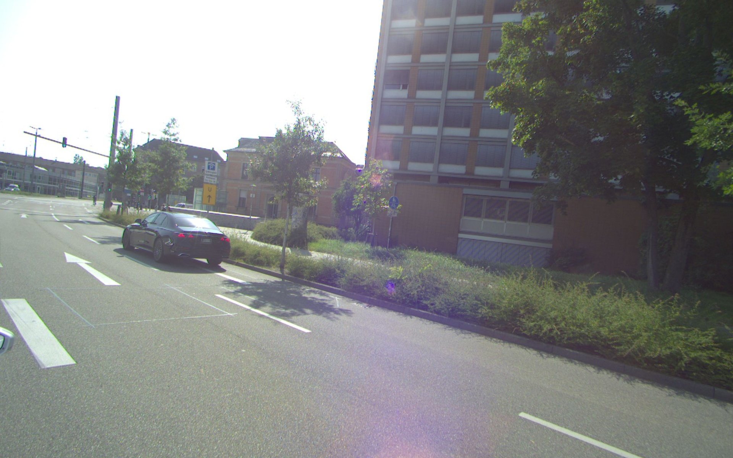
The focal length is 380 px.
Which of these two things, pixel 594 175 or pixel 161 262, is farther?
pixel 594 175

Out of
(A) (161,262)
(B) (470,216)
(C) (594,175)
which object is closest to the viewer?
(A) (161,262)

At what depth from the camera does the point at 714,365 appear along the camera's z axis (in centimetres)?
529

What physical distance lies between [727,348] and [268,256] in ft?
38.2

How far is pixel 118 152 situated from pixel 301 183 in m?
23.2

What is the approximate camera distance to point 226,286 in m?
8.59

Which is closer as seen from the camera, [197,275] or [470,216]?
[197,275]

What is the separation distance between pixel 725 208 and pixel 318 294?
2373 cm

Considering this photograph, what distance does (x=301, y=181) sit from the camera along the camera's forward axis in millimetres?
12596

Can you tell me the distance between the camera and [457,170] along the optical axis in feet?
124

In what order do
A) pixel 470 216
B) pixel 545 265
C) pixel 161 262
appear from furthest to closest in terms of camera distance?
pixel 470 216, pixel 545 265, pixel 161 262

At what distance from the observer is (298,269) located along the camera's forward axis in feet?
36.4

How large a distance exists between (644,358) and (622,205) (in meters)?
20.1

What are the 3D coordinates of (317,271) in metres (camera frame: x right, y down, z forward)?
(-1.47, 0.88, 10.80)

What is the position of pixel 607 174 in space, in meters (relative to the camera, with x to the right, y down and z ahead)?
(7.46, -1.93, 11.74)

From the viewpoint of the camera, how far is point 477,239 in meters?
25.3

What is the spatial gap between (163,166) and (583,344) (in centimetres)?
2085

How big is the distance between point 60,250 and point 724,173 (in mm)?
15316

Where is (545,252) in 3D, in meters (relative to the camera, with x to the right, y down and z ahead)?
(11.17, 0.78, 23.76)

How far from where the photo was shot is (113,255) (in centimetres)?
1110

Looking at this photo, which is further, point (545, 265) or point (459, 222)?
point (459, 222)

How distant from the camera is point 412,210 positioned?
2673cm

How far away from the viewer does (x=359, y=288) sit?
9.43 metres
